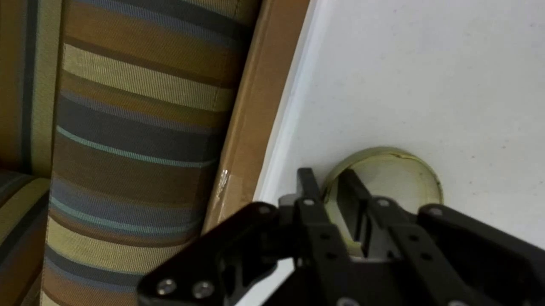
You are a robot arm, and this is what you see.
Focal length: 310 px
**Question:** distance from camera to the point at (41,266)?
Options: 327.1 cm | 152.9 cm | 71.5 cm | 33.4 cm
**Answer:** 33.4 cm

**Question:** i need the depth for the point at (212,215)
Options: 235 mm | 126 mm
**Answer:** 235 mm

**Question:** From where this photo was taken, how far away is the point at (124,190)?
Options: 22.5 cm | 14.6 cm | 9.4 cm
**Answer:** 22.5 cm

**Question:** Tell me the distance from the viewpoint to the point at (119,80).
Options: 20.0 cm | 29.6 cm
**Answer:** 20.0 cm

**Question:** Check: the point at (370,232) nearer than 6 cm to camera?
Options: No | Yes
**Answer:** No

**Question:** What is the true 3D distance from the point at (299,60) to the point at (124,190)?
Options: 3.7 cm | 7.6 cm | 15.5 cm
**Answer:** 15.5 cm

